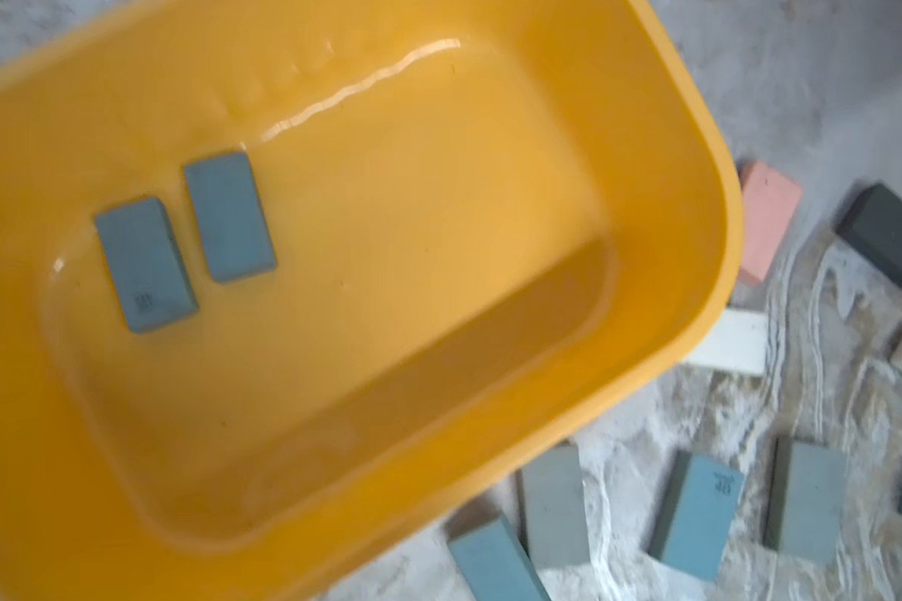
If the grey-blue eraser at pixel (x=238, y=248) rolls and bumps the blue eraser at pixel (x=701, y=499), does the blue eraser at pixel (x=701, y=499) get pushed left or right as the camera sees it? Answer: right
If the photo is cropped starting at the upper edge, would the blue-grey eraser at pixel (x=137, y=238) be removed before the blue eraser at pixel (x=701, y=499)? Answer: yes
